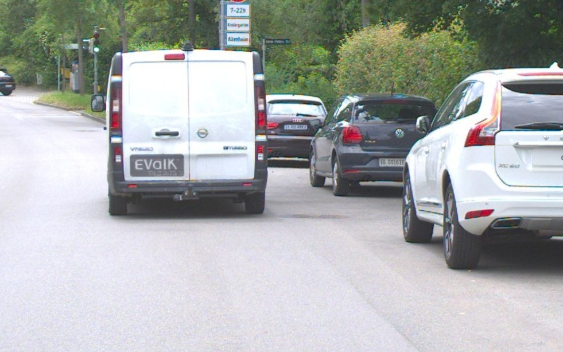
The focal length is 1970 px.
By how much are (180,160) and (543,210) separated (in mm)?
7047

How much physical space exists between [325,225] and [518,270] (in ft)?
16.8

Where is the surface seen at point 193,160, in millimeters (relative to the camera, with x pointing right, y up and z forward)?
(-980, 172, 21880)

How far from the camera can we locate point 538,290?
14.8 meters

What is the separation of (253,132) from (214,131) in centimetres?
44

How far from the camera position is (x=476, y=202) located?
1587 cm

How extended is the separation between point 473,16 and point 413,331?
20852 millimetres

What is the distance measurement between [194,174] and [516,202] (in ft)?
22.4

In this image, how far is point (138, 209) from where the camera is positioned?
74.1ft

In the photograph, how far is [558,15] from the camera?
31.2 metres

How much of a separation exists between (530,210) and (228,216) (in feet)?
24.6

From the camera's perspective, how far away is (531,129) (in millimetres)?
15685

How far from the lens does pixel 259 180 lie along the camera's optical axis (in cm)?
2200

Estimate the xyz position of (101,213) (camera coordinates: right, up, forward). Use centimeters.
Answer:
(-212, -44, 2311)

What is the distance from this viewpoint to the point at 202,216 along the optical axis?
74.6 ft

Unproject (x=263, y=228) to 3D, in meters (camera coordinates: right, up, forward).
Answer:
(-0.20, -0.56, 20.86)

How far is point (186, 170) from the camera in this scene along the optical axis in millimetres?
21902

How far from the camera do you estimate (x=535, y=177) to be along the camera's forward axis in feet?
51.5
